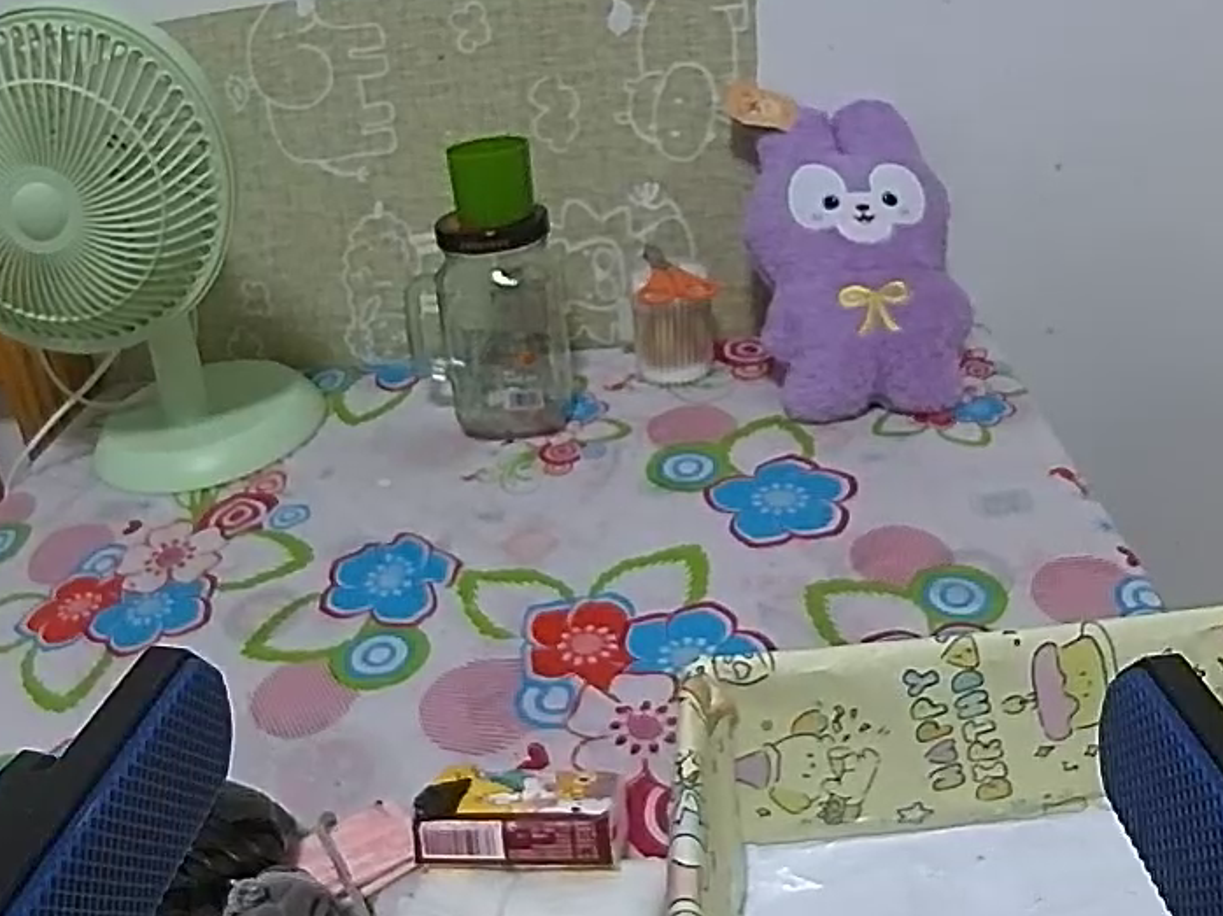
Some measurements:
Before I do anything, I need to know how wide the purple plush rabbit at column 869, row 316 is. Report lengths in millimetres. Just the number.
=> 119
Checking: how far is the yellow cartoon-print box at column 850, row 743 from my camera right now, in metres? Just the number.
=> 0.34
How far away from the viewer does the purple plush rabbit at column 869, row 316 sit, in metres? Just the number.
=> 0.66
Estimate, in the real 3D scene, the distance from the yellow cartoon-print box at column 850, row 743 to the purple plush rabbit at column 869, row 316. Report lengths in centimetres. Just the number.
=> 37
